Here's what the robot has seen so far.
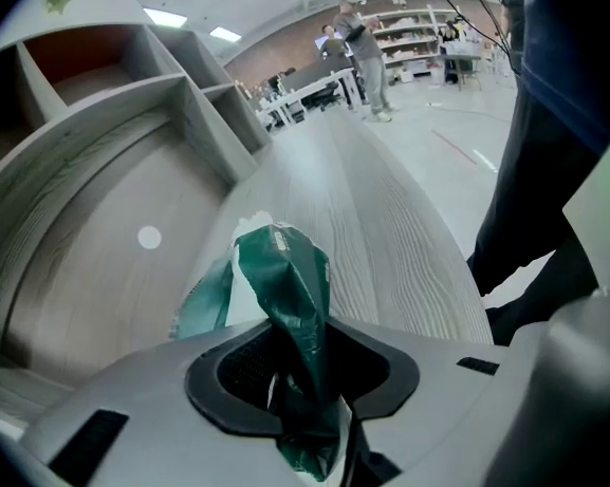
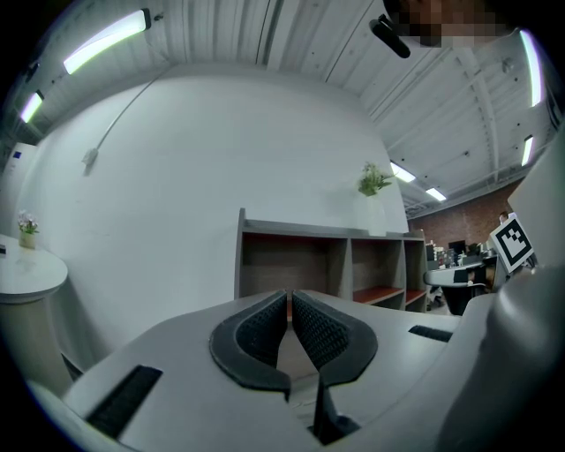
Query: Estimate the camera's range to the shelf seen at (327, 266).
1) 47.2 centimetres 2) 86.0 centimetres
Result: 1
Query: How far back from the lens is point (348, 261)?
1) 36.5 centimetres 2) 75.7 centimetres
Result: 1
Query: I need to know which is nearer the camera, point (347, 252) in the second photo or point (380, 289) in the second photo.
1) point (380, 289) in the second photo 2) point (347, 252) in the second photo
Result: 2
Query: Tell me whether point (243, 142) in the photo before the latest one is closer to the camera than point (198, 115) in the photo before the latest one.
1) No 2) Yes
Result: 1
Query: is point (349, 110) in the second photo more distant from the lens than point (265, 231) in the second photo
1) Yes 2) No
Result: 1
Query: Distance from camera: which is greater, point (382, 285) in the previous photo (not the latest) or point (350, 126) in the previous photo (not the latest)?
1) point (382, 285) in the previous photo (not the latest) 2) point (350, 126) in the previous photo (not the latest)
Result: 2
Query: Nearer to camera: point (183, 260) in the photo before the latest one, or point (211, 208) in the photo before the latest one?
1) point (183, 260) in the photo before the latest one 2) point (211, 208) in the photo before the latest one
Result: 1
